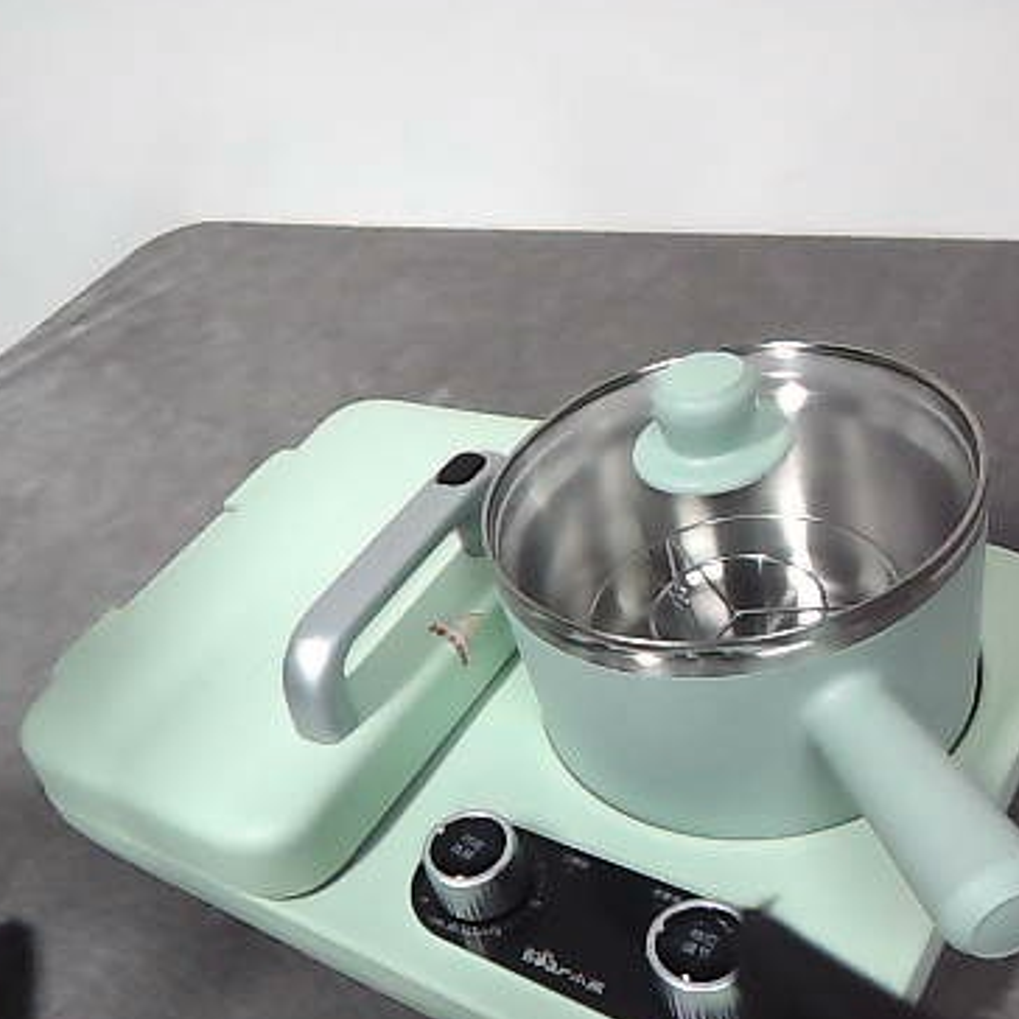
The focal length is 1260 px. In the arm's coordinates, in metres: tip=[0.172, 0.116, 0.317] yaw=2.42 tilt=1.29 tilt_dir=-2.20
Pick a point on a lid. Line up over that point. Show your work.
Lid: at (729, 510)
Where the gripper would land: below the image
Gap right in the image: about 0.070 m
Gap up in the image: about 0.269 m
Image right, in the arm's axes = (cos(yaw), sin(yaw)) = (cos(2.42), sin(2.42)) = (-0.751, 0.661)
Image up, in the arm's axes = (-sin(yaw), cos(yaw)) = (-0.661, -0.751)
Move = gap right * image right + gap up * image up = 0.070 * (-0.751, 0.661) + 0.269 * (-0.661, -0.751) = (-0.230, -0.156) m
Target = tip + move = (0.172, 0.116) + (-0.230, -0.156) = (-0.058, -0.040) m
Length of the move = sqrt((-0.230)^2 + (-0.156)^2) = 0.278 m
Lined up already (within 0.02 m)? 0.278 >= 0.02, so no
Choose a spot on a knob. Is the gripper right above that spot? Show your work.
Knob: at (474, 869)
Where the gripper would land: below the image
Gap right in the image: about -0.038 m
Gap up in the image: about 0.204 m
Image right, in the arm's axes = (cos(yaw), sin(yaw)) = (cos(2.42), sin(2.42)) = (-0.751, 0.661)
Image up, in the arm's axes = (-sin(yaw), cos(yaw)) = (-0.661, -0.751)
Move = gap right * image right + gap up * image up = -0.038 * (-0.751, 0.661) + 0.204 * (-0.661, -0.751) = (-0.106, -0.178) m
Target = tip + move = (0.172, 0.116) + (-0.106, -0.178) = (0.066, -0.062) m
Length of the move = sqrt((-0.106)^2 + (-0.178)^2) = 0.207 m
Lined up (within 0.02 m)? 0.207 >= 0.02, so no
